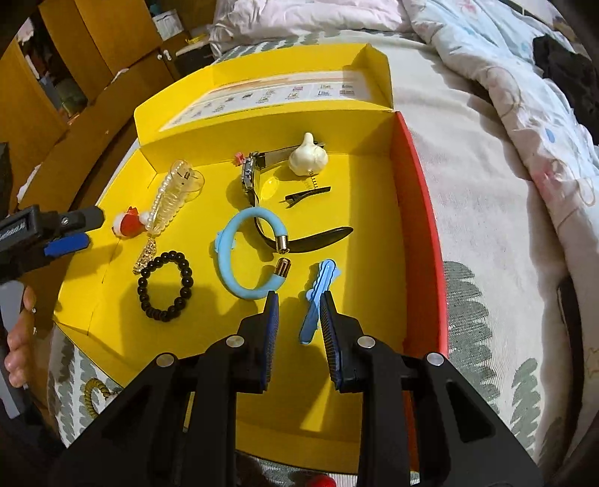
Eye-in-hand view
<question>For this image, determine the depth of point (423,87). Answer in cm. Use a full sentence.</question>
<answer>In camera coordinates, point (423,87) has a depth of 26.8 centimetres.</answer>
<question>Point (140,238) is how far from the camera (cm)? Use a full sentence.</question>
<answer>Measured from the camera, point (140,238) is 22.4 centimetres away.</answer>
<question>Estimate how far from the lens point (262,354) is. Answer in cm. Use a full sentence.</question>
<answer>The camera sees point (262,354) at a depth of 7.4 centimetres.</answer>
